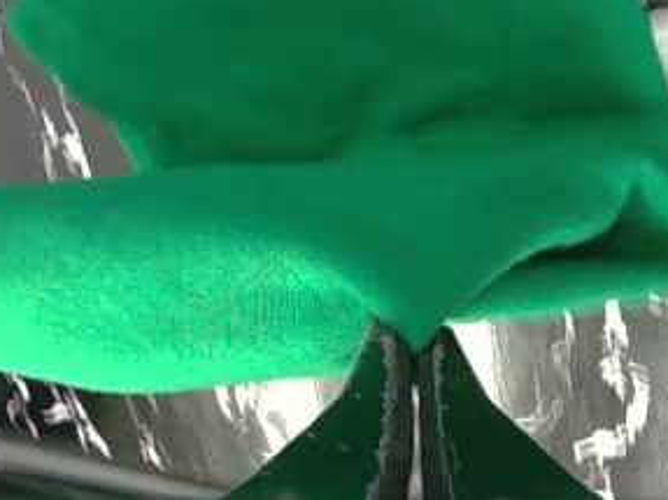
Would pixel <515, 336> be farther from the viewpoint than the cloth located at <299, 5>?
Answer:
Yes
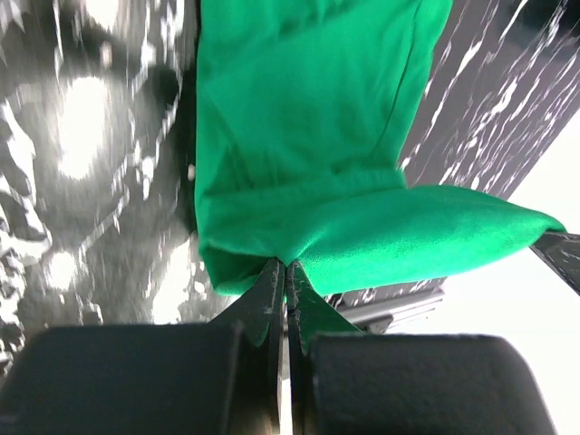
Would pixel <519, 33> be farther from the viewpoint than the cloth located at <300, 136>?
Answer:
Yes
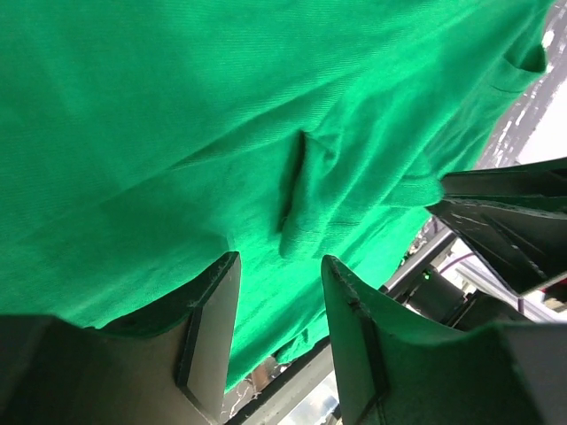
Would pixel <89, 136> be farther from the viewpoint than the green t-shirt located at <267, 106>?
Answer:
No
